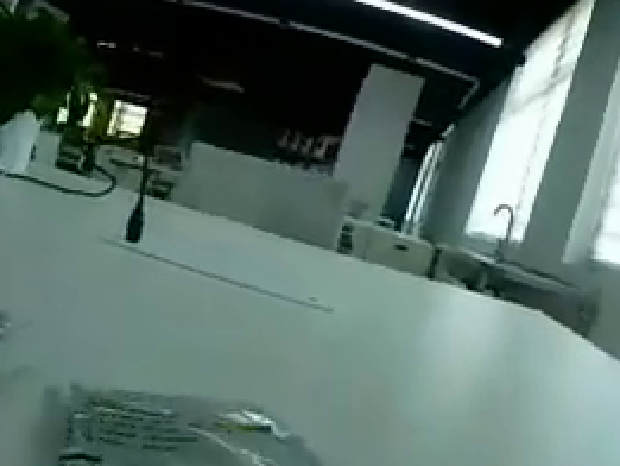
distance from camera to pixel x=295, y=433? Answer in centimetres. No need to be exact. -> 23 centimetres
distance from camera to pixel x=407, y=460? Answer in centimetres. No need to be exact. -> 23 centimetres
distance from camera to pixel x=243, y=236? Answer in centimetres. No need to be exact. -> 89 centimetres
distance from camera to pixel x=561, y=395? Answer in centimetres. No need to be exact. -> 39 centimetres
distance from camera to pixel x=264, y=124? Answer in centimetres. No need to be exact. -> 531 centimetres
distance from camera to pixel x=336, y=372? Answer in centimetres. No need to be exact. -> 34 centimetres
